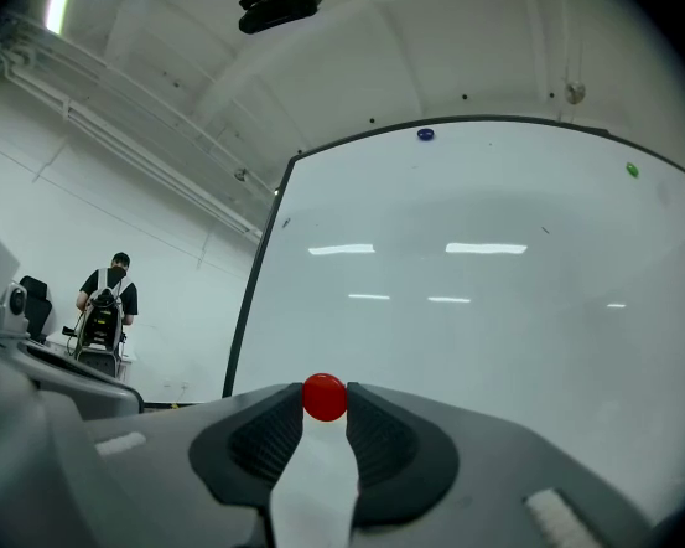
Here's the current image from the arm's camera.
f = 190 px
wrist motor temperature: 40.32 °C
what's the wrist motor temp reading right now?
40.32 °C

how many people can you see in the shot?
Just one.

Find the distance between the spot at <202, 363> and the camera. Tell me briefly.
2084 millimetres.

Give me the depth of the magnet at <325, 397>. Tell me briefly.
Looks like 101 millimetres.

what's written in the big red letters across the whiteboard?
There are no big red letters on the whiteboard, just a few small marks and light reflections.

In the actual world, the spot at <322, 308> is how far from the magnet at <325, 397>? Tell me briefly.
Around 130 millimetres, point to point.

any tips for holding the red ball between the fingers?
Keep a light, steady squeeze centered on the ball, since a round thing can slip out if it's pinched off-center.

